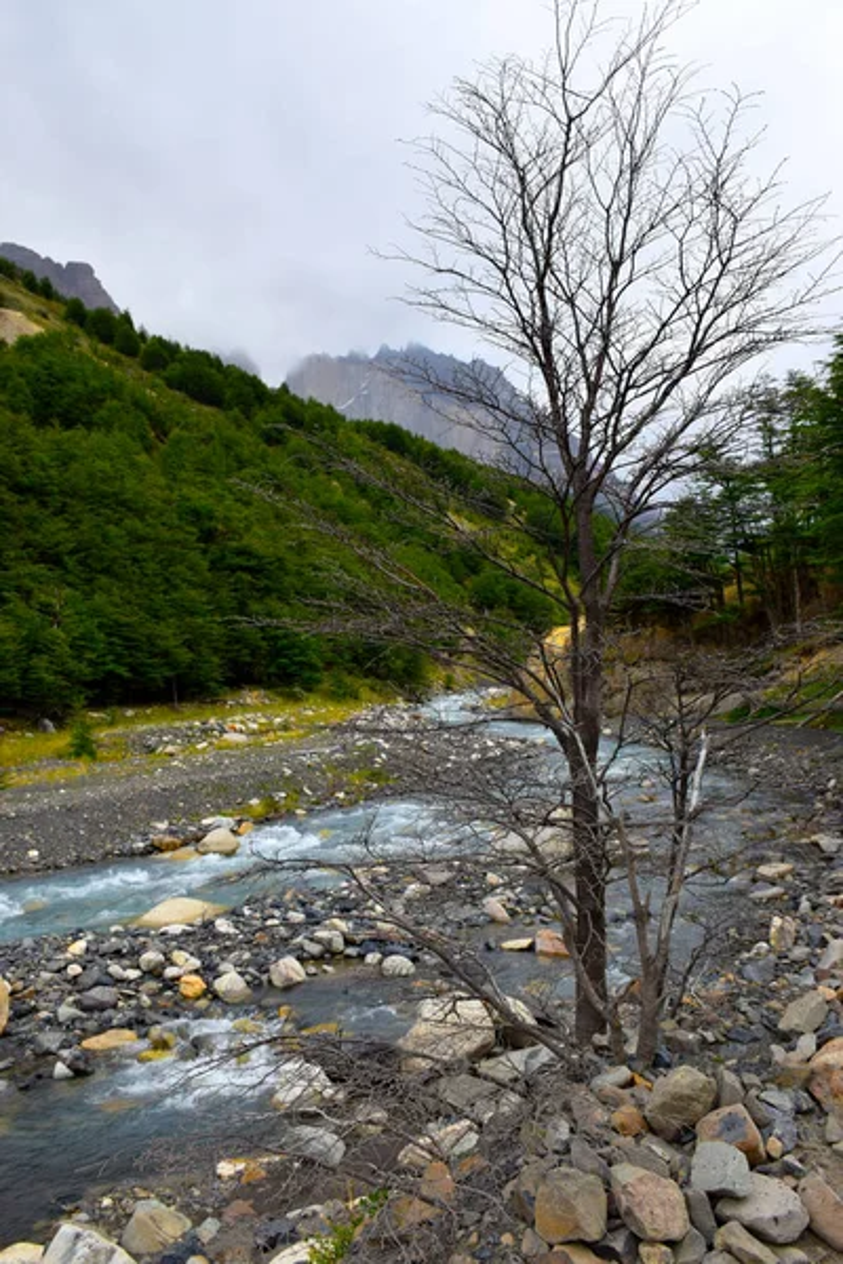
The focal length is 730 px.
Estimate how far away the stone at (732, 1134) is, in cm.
341.6
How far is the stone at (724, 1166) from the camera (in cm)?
321.5
